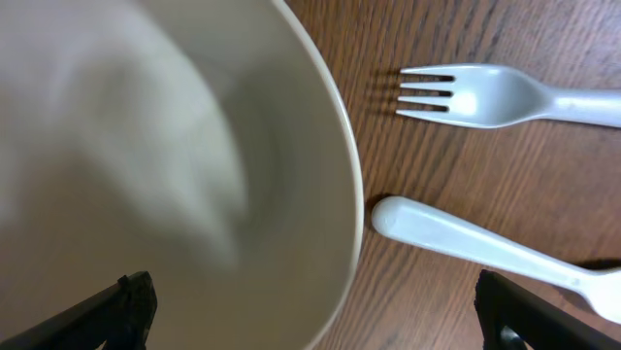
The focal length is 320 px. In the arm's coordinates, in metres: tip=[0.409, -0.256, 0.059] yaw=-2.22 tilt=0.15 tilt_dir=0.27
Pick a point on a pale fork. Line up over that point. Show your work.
Pale fork: at (499, 98)
Going straight down, the gripper lands at: (324, 201)
Error right in the image ≈ 0.071 m
Error up in the image ≈ 0.051 m
Image right, in the arm's axes = (cos(yaw), sin(yaw)) = (cos(-2.22), sin(-2.22)) = (-0.605, -0.797)
Image up, in the arm's axes = (-sin(yaw), cos(yaw)) = (0.797, -0.605)
Move = error right × image right + error up × image up = 0.071 × (-0.605, -0.797) + 0.051 × (0.797, -0.605) = (-0.002, -0.087) m
Target = tip + move = (0.409, -0.256) + (-0.002, -0.087) = (0.407, -0.343) m
Length of the move = √((-0.002)² + (-0.087)²) = 0.087 m
Lined up before the move (within 0.02 m)? 0.087 ≥ 0.02, so no
